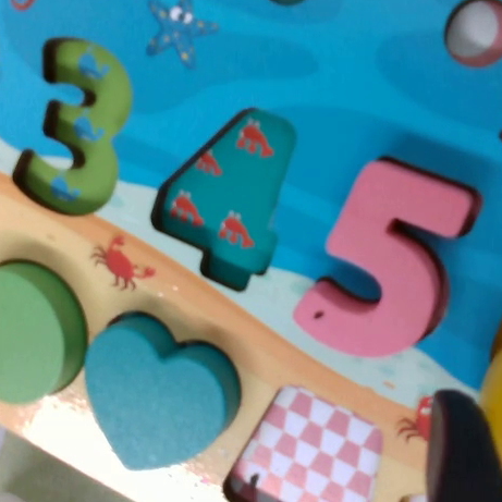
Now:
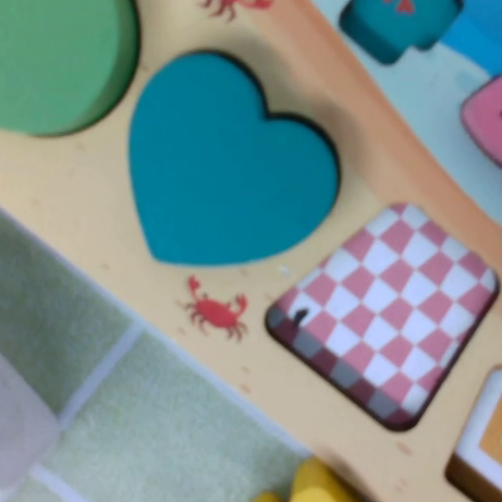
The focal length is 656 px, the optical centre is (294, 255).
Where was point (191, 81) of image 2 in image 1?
[112, 344]
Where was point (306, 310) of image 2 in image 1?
[257, 474]
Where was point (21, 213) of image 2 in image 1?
[50, 448]
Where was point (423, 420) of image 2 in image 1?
out of view
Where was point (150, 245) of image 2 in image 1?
[123, 461]
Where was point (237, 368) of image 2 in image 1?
out of view
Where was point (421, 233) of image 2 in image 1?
[317, 399]
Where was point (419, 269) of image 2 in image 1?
[326, 426]
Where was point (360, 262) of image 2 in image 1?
[282, 430]
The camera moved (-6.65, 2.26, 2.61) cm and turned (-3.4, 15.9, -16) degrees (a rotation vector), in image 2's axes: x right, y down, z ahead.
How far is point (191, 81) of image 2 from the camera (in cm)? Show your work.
Same point in image 1: (112, 344)
Lens distortion: small
Corrected for the turn = (112, 344) rotated by (3.4, -15.9, 16) degrees = (-118, 226)
Parallax in x = -118 - 191 = -309 px
Pixels from centre = -118 - 294 = -412 px
Depth = (focal length × move right - pixels from centre × move ahead) / parallax = (656 × (-6.65) - (-412) × 2.61) / (-309) = (-4362.4 - (-1075.32)) / (-309) = -3287.08 / (-309) = 10.6 cm
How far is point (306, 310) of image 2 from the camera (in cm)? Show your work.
Same point in image 1: (257, 474)
Lens distortion: small
Corrected for the turn = (257, 474) rotated by (3.4, -15.9, 16) degrees = (13, 400)
Parallax in x = 13 - 306 = -293 px
Pixels from centre = 13 - 294 = -281 px
Depth = (focal length × move right - pixels from centre × move ahead) / parallax = (656 × (-6.65) - (-281) × 2.61) / (-293) = (-4362.4 - (-733.41)) / (-293) = -3628.99 / (-293) = 12.4 cm
